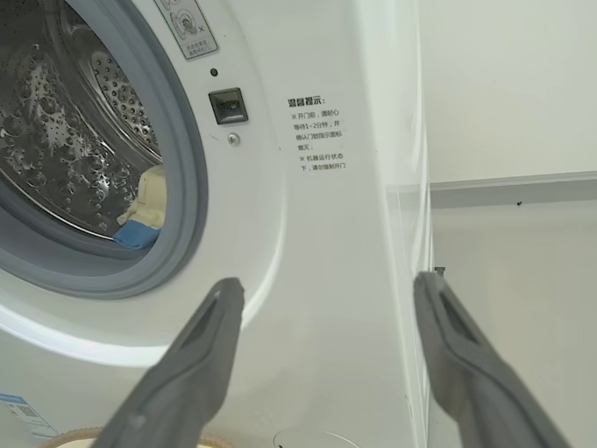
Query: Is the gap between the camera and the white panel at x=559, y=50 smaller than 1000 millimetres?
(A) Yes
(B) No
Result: A
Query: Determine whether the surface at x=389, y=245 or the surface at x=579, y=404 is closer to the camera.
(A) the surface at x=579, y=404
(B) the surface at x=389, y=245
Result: B
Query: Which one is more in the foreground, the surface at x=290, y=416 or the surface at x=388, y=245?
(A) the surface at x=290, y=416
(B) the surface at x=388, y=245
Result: B
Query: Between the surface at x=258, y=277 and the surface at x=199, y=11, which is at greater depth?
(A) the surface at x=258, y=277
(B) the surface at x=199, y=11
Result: A
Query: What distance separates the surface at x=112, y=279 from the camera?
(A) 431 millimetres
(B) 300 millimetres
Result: A
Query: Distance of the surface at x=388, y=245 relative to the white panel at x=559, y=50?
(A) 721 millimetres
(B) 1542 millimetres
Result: A
